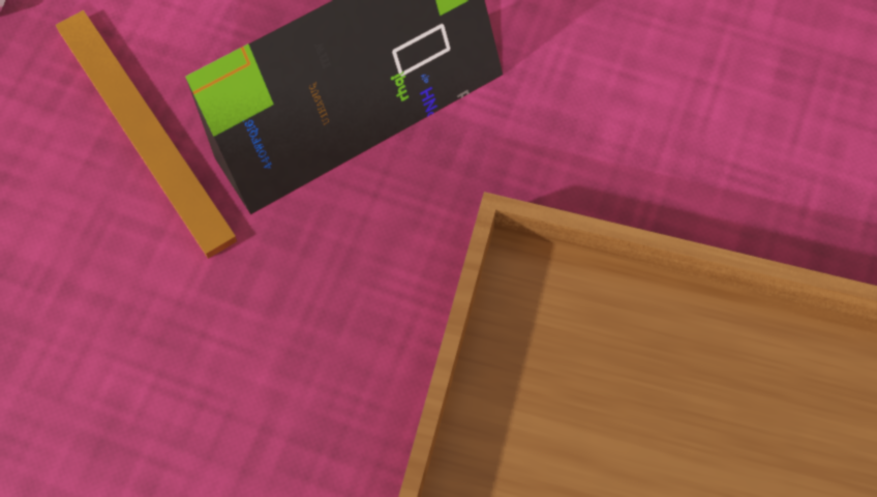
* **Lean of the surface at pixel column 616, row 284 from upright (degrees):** 90
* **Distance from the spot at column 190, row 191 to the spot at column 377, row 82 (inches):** 3.4
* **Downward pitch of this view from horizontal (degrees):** 66
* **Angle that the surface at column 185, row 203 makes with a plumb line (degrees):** 90
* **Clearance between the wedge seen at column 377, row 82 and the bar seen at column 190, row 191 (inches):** 0.4
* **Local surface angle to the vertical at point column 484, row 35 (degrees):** 26
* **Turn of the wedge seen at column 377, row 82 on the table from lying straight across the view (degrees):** 33
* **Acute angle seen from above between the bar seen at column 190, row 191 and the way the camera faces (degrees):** 35
